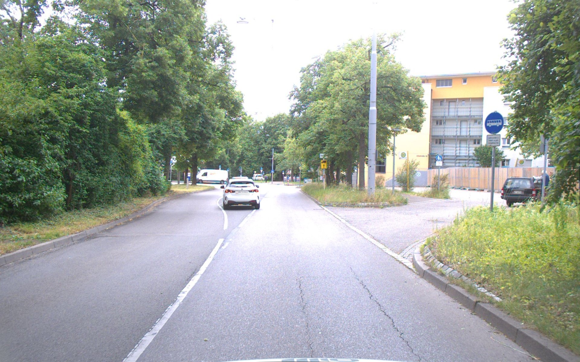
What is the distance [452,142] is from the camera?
71.7 metres

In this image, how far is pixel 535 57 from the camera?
670 centimetres

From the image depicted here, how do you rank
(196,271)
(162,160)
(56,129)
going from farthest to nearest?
(162,160), (56,129), (196,271)

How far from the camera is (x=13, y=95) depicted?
40.3 feet

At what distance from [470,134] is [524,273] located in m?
66.3

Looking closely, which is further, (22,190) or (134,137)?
(134,137)

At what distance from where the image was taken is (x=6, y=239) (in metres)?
10.9

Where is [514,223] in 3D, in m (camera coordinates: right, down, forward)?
(4.93, 0.98, 10.94)

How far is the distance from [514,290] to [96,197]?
15.4m

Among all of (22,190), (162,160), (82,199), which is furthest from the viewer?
(162,160)

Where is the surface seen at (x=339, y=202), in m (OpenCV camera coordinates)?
(2.42, 1.26, 26.66)

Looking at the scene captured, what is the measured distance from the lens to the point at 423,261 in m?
8.43

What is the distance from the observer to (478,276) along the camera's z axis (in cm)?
680

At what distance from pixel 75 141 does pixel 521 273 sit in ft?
43.6

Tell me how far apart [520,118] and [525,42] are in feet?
3.93

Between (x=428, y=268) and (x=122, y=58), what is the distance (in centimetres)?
1412

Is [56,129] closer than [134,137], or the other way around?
[56,129]

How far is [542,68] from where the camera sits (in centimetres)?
715

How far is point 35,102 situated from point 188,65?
35.2 feet

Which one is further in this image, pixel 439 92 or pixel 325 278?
pixel 439 92

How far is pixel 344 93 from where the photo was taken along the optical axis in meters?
28.7

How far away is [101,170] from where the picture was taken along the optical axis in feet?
57.6

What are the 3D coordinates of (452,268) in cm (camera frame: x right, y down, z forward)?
(237, 130, 735)
